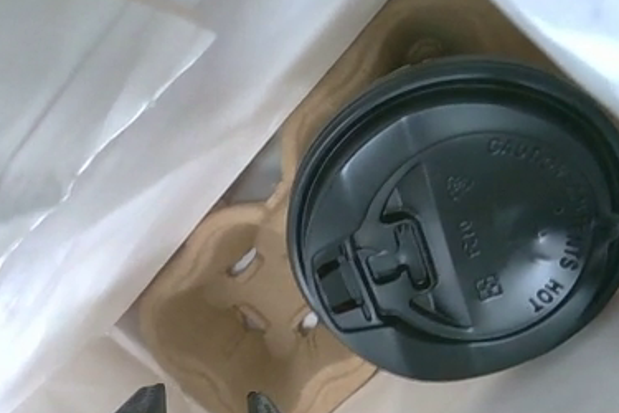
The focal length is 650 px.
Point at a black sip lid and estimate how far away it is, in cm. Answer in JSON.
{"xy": [466, 207], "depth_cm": 16.1}
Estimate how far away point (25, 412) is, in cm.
25.2
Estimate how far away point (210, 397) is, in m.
0.314
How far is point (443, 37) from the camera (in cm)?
24.0
